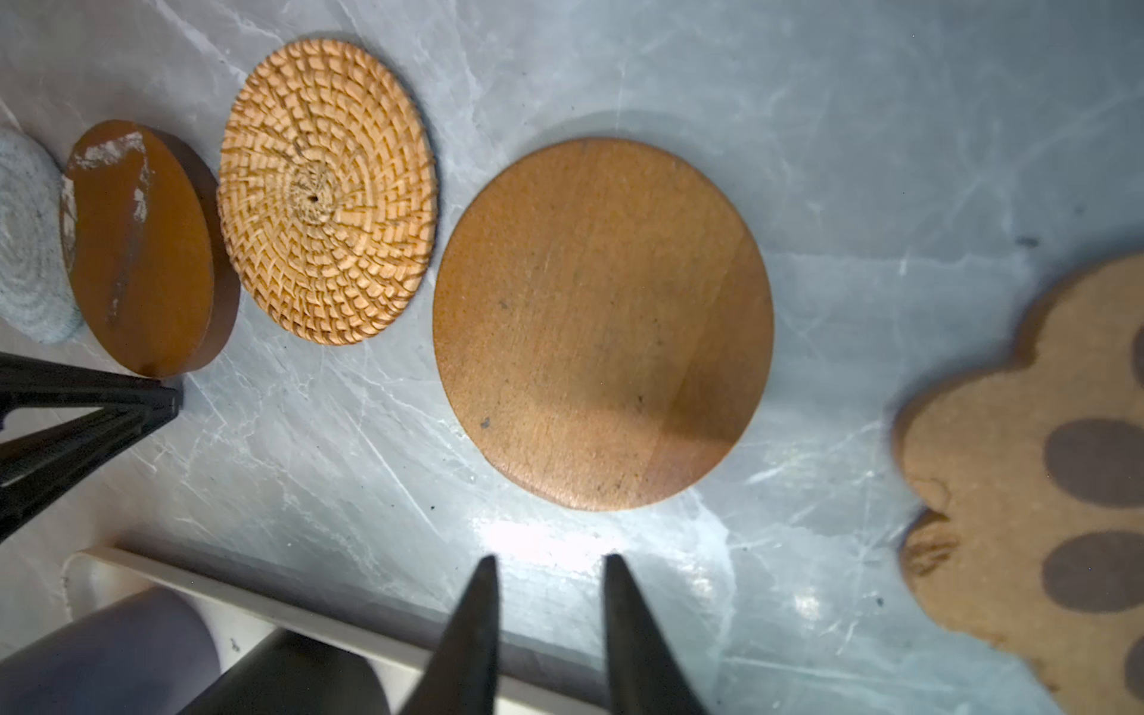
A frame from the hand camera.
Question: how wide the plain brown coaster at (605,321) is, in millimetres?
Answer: 109 millimetres

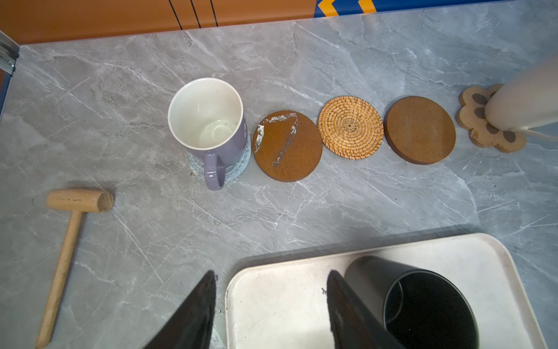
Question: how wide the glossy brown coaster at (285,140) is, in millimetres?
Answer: 106 millimetres

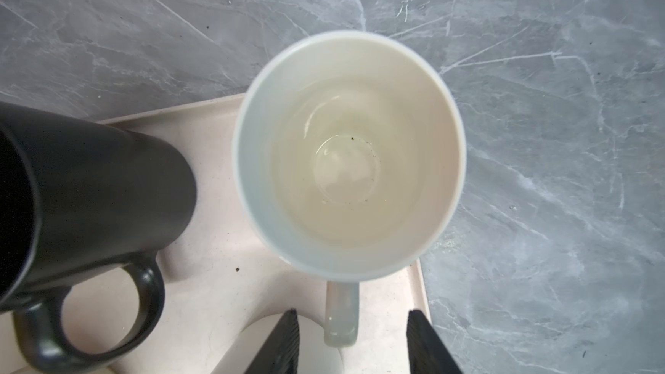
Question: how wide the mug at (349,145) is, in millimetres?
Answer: 80 millimetres

